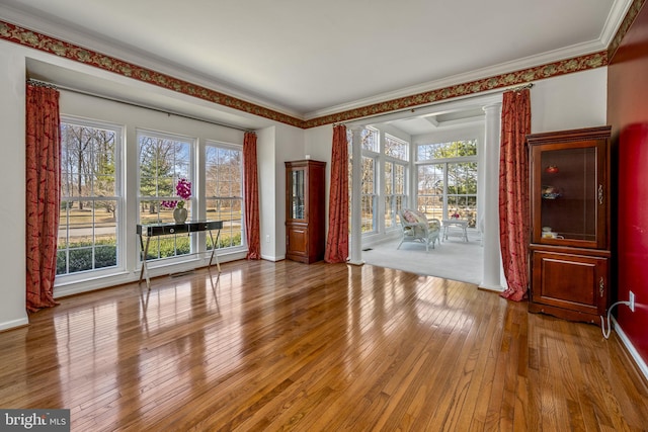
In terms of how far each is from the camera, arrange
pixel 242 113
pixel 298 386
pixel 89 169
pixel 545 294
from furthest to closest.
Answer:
pixel 242 113, pixel 89 169, pixel 545 294, pixel 298 386

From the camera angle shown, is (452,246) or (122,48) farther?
(452,246)

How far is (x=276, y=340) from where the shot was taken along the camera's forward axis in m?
2.37

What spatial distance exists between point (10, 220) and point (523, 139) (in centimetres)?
528

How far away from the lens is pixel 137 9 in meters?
2.46

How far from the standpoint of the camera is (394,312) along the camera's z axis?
2.96 m

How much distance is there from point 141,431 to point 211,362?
63 centimetres

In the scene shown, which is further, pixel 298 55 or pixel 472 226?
pixel 472 226

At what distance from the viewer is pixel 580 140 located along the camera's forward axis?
2646 mm

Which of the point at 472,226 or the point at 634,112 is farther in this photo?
the point at 472,226

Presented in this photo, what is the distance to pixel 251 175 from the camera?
17.3 ft

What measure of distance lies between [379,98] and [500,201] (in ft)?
7.92

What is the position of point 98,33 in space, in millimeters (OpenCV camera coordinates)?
(-2277, -1842, 2848)

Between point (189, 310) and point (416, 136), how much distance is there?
7.87m

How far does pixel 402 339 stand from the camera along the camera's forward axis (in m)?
2.39

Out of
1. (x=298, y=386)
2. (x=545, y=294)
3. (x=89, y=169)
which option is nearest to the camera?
(x=298, y=386)

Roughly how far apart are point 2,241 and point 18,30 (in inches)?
74.9

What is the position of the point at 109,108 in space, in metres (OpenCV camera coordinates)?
(-2.77, -1.39, 3.65)

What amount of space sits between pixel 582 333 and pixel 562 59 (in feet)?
9.43

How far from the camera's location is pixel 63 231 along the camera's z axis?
3420 mm

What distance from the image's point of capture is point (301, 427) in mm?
1458

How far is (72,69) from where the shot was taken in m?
2.86

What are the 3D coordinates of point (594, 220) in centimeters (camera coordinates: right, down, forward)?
(252, 4, 262)
